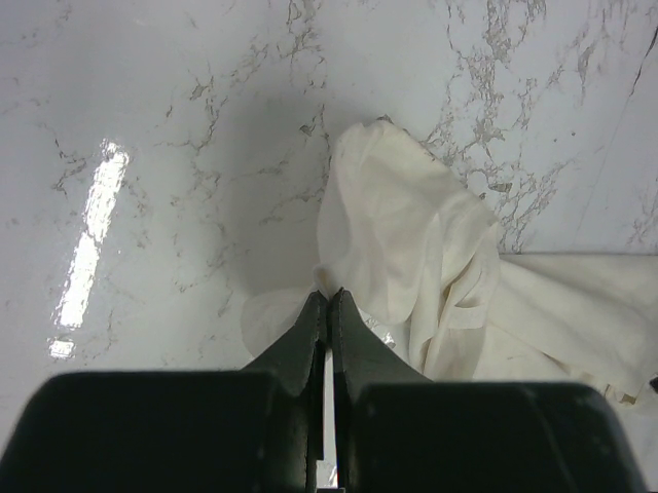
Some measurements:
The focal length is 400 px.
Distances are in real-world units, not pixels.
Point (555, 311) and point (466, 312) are 11.1 cm apart.
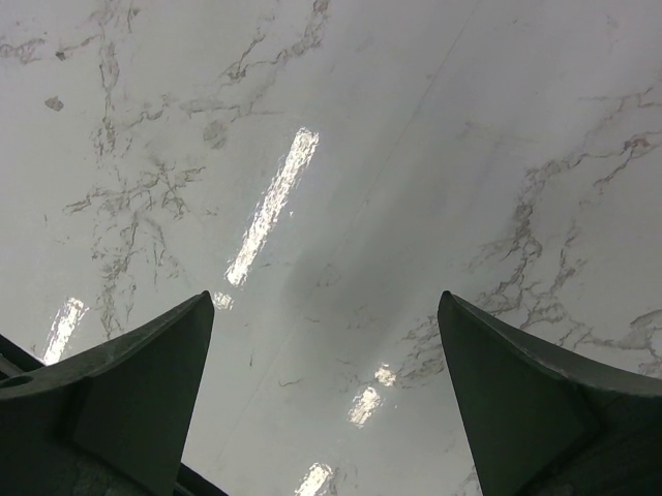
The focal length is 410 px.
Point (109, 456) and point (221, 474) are 16.3 cm apart.
